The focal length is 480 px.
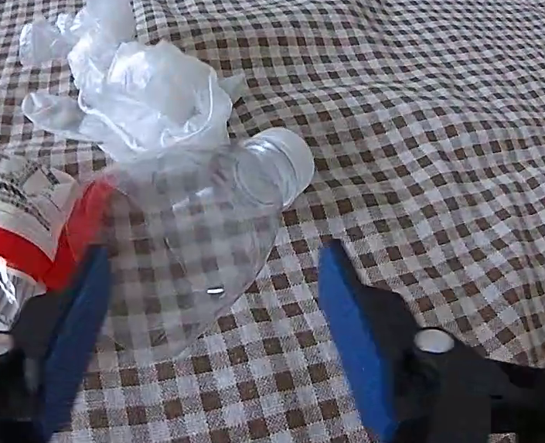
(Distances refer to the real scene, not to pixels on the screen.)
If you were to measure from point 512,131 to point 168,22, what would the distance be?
224 mm

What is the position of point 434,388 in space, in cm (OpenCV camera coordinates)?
(2.7, 2.9, 7.4)

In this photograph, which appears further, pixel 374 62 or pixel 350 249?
pixel 374 62

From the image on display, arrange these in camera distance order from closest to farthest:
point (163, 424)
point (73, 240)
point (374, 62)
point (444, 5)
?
point (163, 424)
point (73, 240)
point (374, 62)
point (444, 5)

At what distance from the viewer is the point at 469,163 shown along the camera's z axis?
0.769ft

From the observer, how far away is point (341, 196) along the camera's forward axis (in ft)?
0.70

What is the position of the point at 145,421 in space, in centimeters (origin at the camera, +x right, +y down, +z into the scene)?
(-3.9, 6.8, 14.6)

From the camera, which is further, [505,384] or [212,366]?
[212,366]

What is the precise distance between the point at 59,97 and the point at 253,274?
146mm

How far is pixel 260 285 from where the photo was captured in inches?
7.20

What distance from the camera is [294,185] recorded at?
0.20 m

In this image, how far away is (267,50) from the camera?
0.892ft

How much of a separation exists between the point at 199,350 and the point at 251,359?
1.8cm

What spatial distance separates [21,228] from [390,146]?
0.577ft

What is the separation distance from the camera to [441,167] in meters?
0.23

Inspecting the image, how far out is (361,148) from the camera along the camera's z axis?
23.5cm

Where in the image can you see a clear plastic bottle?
[219, 221]

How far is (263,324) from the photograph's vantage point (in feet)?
0.57
